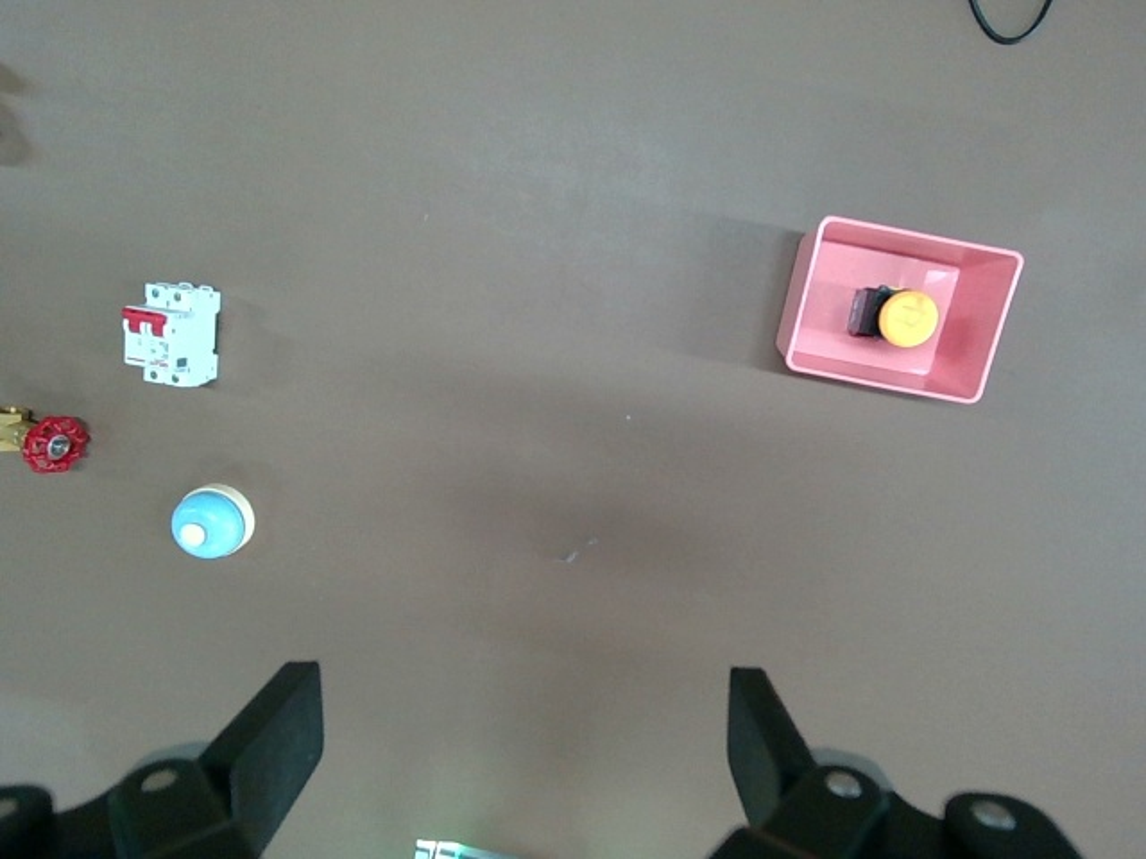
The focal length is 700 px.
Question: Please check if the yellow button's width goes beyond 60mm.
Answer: no

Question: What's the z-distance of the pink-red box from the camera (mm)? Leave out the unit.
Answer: 546

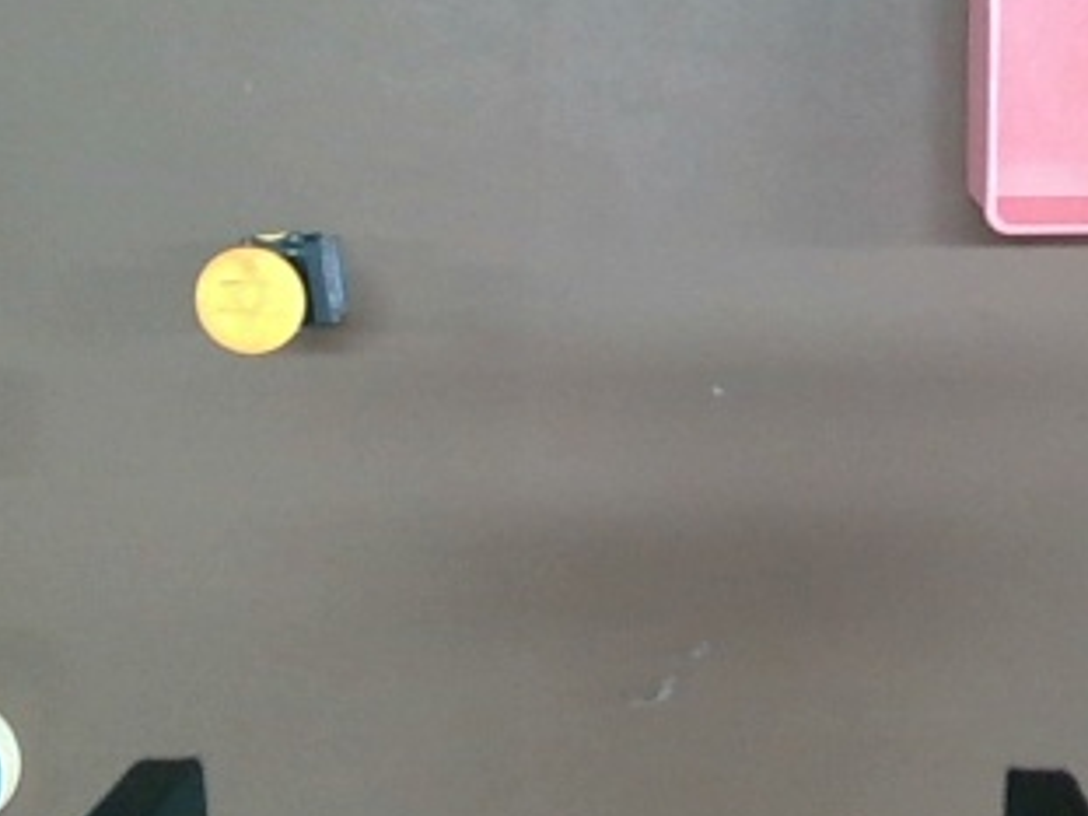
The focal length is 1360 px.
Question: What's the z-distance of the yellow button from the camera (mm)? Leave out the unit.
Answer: 487

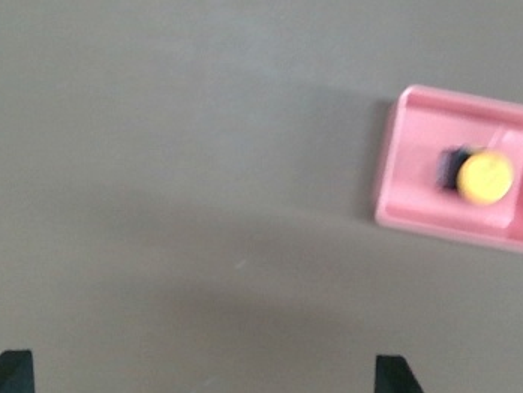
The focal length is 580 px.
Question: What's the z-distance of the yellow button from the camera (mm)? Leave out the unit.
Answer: 443

